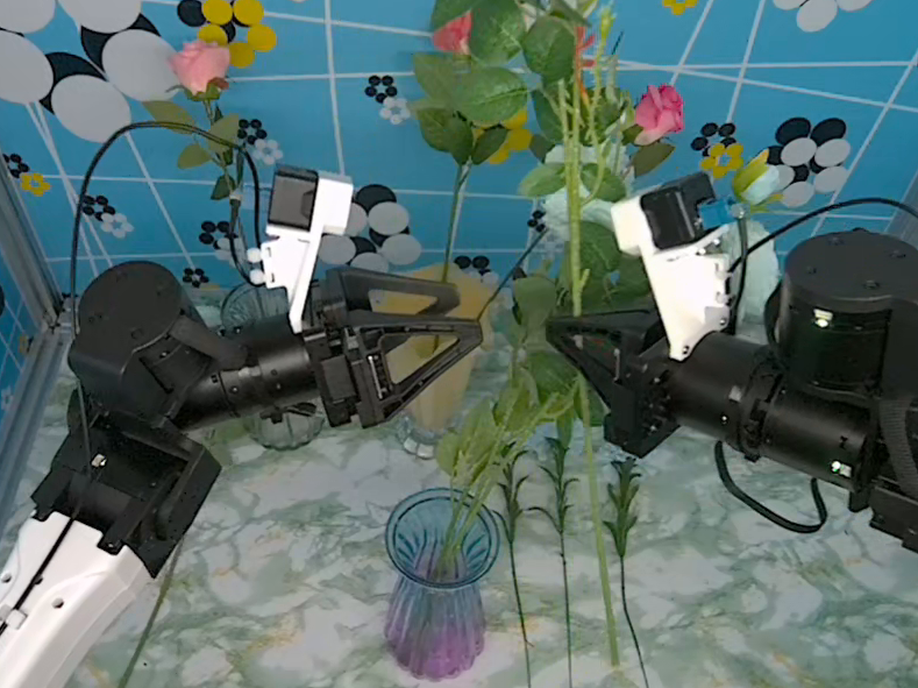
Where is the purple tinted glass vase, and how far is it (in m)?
(445, 543), 0.780 m
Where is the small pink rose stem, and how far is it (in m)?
(660, 111), 0.788 m
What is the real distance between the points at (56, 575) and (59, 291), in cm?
89.8
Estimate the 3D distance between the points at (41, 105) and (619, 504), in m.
0.837
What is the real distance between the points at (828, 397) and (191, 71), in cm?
70.9
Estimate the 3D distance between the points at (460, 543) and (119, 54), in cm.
66.6
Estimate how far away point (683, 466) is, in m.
1.057
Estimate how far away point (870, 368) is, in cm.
38.3
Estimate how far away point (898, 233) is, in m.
1.143
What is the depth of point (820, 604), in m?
0.941
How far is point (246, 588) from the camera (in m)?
0.958
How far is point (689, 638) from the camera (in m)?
0.918
